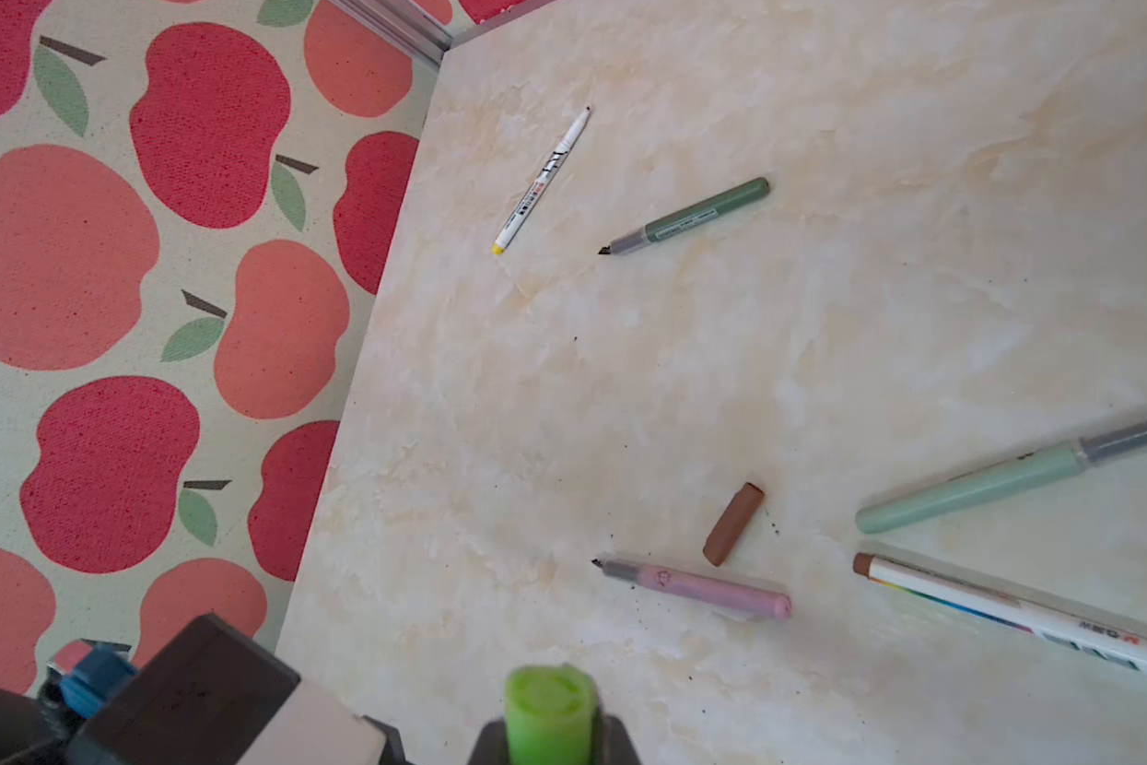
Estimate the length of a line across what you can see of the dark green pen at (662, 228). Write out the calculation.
Actual size ≈ 11.6 cm
Edges: (601, 254), (768, 185)
Size in pixels = √((768 - 601)² + (254 - 185)²) = 181 px
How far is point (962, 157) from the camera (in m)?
0.279
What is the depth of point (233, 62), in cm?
62.9
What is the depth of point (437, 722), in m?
0.453
